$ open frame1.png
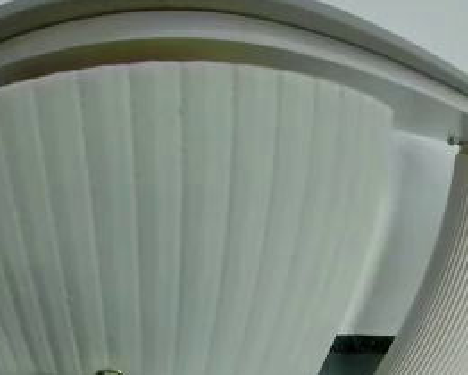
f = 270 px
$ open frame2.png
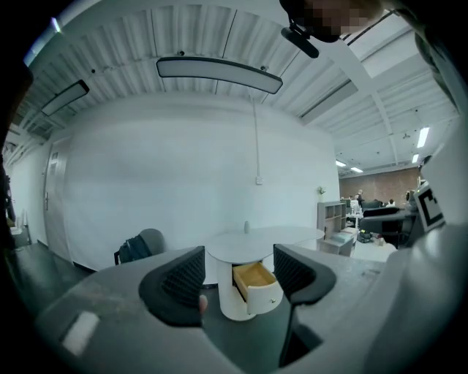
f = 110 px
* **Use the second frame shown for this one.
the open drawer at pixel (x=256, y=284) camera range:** 605 millimeters
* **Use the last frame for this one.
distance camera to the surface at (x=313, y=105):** 1332 millimeters
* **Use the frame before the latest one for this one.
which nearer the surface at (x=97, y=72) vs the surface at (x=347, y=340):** The surface at (x=97, y=72)
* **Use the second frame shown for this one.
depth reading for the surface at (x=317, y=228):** 1500 millimeters
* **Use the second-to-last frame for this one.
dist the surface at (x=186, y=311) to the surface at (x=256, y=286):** 30 millimeters
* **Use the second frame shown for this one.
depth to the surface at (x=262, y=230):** 1222 millimeters
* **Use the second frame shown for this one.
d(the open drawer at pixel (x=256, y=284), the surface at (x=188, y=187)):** 1047 millimeters
